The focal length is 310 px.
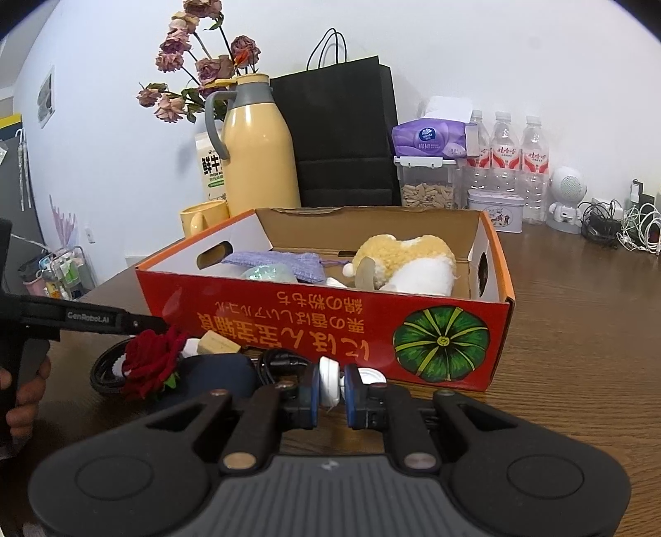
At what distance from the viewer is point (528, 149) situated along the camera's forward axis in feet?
1.498

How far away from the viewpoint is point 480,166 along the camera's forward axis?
509 millimetres

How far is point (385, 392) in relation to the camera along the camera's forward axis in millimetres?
96

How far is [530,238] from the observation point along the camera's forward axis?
1.459 feet

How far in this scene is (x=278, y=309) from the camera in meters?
0.209

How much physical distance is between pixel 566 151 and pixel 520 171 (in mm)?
140

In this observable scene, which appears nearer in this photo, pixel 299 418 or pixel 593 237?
pixel 299 418

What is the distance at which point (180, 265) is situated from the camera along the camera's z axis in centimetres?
31.8

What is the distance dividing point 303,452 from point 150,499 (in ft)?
0.449

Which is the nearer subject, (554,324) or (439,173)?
(554,324)

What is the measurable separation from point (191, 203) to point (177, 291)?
2.583 feet

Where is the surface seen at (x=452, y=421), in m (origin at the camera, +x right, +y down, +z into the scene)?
(0.031, 0.032, 0.070)

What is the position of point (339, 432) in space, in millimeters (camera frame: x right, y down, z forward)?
(5, 81, 174)

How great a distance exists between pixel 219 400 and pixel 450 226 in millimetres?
343

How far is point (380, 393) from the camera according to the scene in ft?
0.319

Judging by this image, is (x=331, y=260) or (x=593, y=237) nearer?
(x=331, y=260)

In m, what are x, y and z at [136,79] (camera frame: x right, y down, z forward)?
(-0.719, -0.804, 0.736)

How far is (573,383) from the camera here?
17.2cm

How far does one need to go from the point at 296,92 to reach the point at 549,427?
0.665m

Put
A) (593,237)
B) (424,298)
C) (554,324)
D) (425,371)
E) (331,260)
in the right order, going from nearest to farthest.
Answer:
(424,298), (425,371), (554,324), (331,260), (593,237)

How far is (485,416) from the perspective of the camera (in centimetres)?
7.2

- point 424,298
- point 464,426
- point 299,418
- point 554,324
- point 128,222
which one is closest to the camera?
point 464,426

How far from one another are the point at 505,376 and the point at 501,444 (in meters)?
0.165
